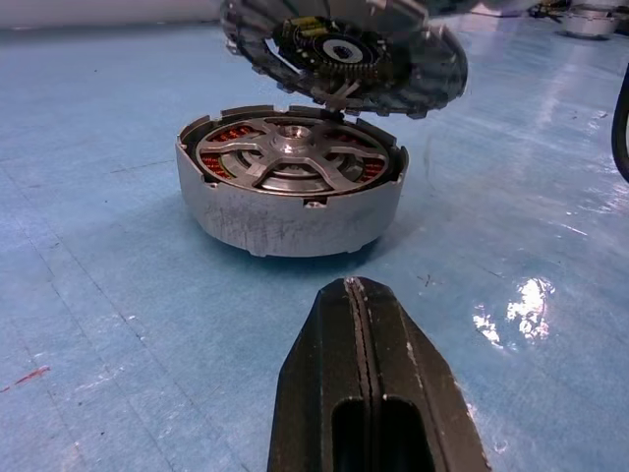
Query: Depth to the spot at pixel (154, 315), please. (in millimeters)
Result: 123 millimetres
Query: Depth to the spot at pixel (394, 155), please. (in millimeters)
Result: 161 millimetres
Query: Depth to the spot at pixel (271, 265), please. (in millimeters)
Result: 147 millimetres
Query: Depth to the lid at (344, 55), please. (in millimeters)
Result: 134 millimetres
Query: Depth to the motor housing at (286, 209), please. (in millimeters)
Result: 125 millimetres
